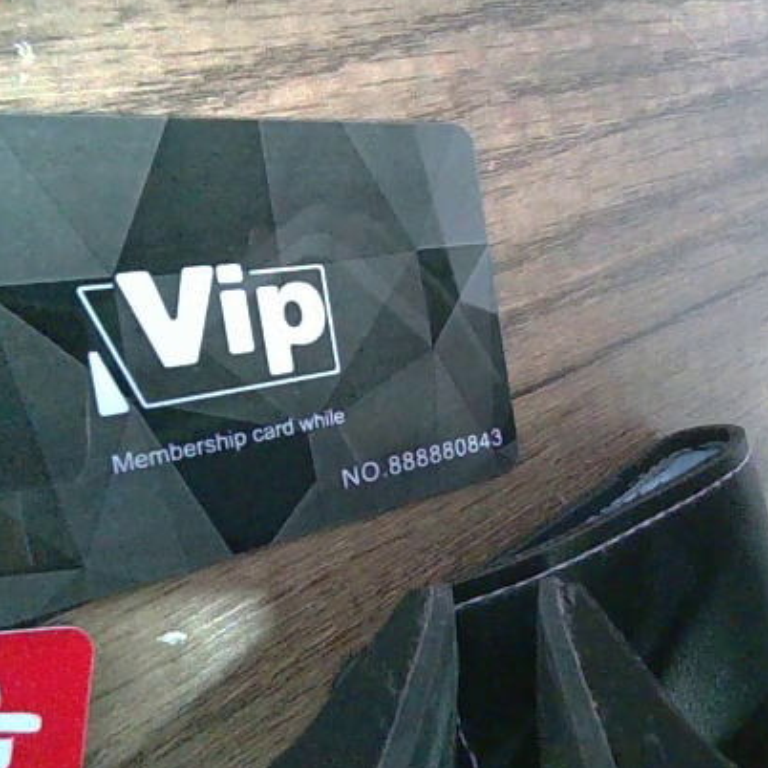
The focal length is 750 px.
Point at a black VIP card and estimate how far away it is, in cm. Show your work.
Pixel: (176, 342)
Edges: (195, 121), (195, 568)
Size in the image = 568 - 121 = 447 px
True size: about 5.4 cm
Distance = focal length * true size / size in the image = 750 * 5.4 / 447 = 9.1 cm
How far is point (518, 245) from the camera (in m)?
0.121
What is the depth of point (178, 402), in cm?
8.9
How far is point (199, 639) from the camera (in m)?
0.090
